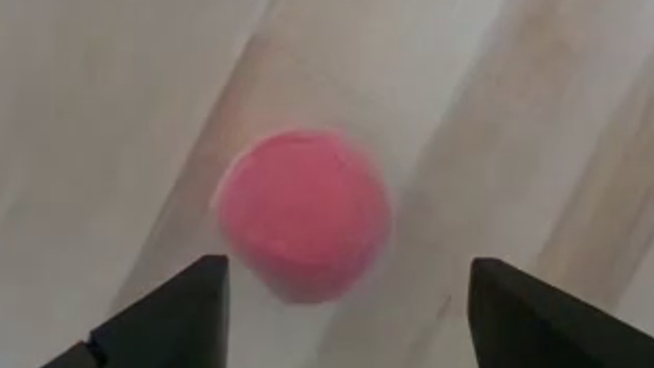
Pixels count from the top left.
(1) In this image, is the point at (592,70) over 0.22 meters away from the camera?
Solution: no
(2) What distance is the point at (385,360) from the camera at?
Solution: I'd estimate 0.166 meters.
(3) Estimate the camera's range to the point at (506,38).
Solution: Maybe 0.152 meters.
(4) what is distance of the point at (13,118) to the camera
Solution: I'd estimate 0.117 meters.
(5) For the log: distance between the point at (385,360) and the point at (592,70)?
Solution: roughly 0.085 meters
(6) Find the distance between the point at (324,3) and the camera.
Solution: About 0.133 meters.
(7) What is the direct line distance between the point at (78,141) and the point at (506,38)?
Solution: 0.094 meters
